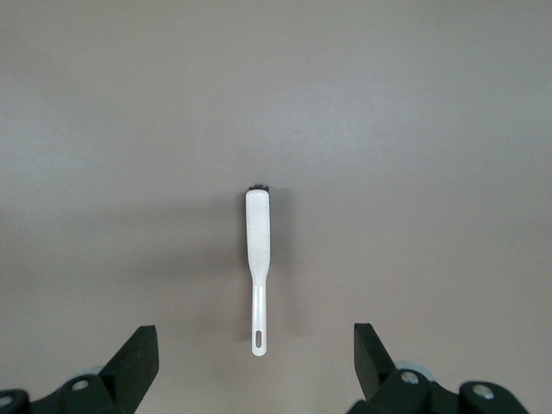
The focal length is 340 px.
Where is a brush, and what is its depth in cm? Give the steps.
Pixel: (257, 260)
Edges: (257, 189), (257, 355)
Span in pixels = 355 − 189 = 166 px
True span ≈ 28.9 cm
Depth = focal length × true span ÷ span in pixels = 340 × 28.9 ÷ 166 = 59.2 cm
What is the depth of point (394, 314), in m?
0.634
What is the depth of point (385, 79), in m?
0.564
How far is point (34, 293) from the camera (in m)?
0.628
